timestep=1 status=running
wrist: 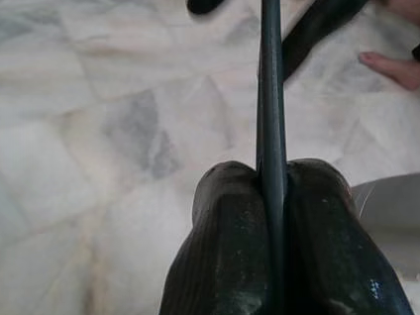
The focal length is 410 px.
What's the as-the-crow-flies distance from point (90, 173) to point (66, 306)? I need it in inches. Roughly 11.0 inches in a straight line.
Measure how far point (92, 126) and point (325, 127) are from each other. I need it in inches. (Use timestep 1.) Straight line: 25.2 inches.
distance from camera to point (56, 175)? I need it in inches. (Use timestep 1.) Somewhere near 35.5 inches.
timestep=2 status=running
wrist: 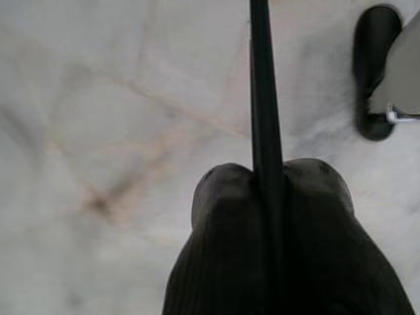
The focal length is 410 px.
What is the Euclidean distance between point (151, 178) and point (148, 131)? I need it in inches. I'd say 3.1 inches.
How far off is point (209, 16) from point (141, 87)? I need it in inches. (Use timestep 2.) Close to 6.1 inches.
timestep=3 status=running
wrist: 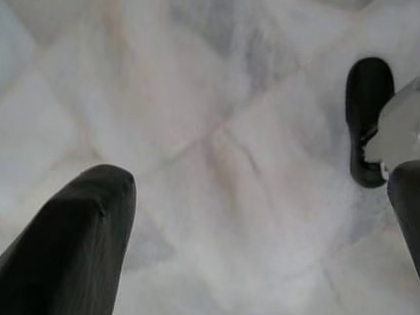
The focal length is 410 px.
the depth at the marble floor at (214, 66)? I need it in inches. Looks like 25.5 inches.
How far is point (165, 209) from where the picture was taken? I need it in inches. Somewhere near 28.4 inches.
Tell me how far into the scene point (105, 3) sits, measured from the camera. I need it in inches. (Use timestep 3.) Roughly 26.3 inches.
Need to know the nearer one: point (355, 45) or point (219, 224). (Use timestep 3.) That would be point (355, 45).
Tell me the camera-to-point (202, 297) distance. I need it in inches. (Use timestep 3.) Close to 29.3 inches.
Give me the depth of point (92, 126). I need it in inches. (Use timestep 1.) I'd say 38.3 inches.
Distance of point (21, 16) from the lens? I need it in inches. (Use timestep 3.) Roughly 28.0 inches from the viewpoint.
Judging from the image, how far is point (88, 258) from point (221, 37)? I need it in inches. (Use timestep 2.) About 18.7 inches, straight-line.
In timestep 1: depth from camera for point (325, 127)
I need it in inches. It's about 45.5 inches away.
